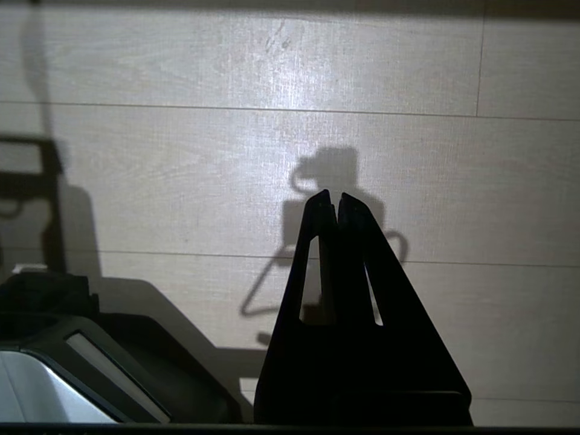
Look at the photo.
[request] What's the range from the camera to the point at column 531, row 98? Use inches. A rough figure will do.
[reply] About 19 inches.
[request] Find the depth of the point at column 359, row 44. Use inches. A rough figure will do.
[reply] About 19 inches.
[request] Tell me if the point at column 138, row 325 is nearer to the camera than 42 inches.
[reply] Yes.
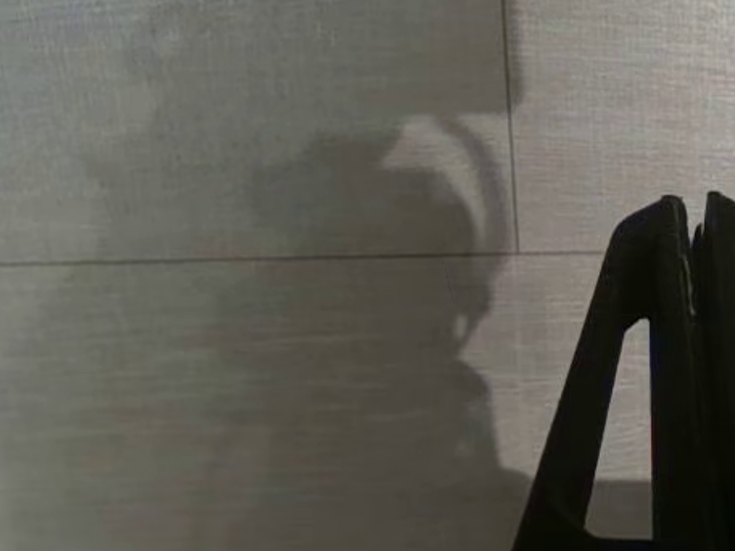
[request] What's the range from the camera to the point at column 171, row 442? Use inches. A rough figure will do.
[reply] About 21 inches.
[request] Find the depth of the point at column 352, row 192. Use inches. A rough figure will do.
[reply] About 18 inches.
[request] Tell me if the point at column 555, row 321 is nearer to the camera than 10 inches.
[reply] No.
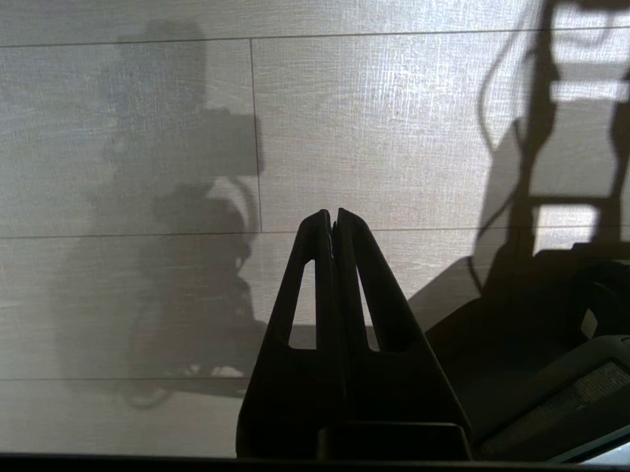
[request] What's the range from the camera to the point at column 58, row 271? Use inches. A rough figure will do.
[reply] About 19 inches.
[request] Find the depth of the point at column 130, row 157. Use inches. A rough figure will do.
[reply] About 17 inches.
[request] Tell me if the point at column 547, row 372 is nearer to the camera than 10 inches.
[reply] No.
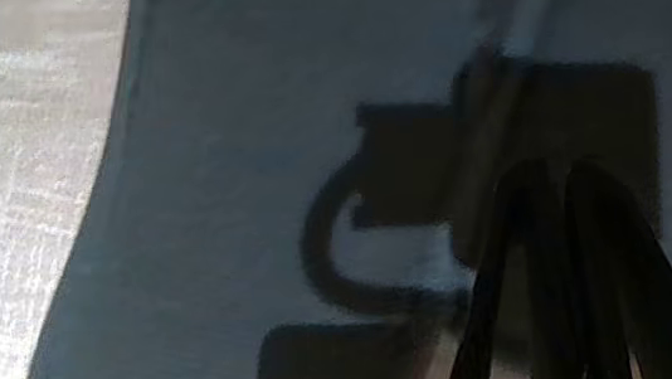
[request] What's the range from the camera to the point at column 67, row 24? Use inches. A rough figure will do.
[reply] About 8 inches.
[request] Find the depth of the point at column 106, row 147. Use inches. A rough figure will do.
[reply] About 8 inches.
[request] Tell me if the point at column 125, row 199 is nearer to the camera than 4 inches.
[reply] No.
